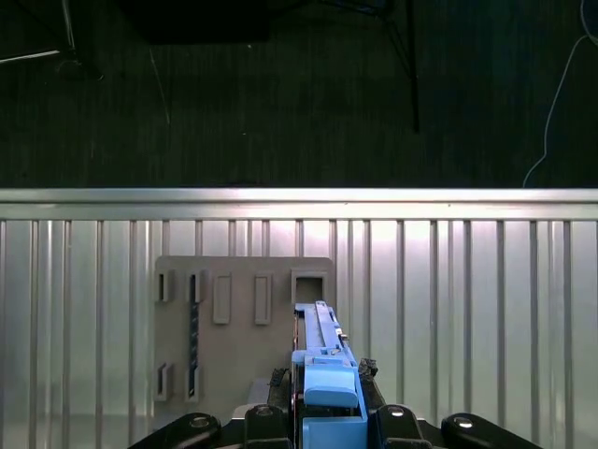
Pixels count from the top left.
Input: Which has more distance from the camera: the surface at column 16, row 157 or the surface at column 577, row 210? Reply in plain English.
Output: That would be the surface at column 16, row 157.
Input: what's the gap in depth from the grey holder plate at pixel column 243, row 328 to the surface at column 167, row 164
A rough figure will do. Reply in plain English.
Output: 83 cm.
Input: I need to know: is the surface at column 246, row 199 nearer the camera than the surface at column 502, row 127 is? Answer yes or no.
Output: yes
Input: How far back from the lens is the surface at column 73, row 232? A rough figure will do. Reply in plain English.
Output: Close to 44 cm.
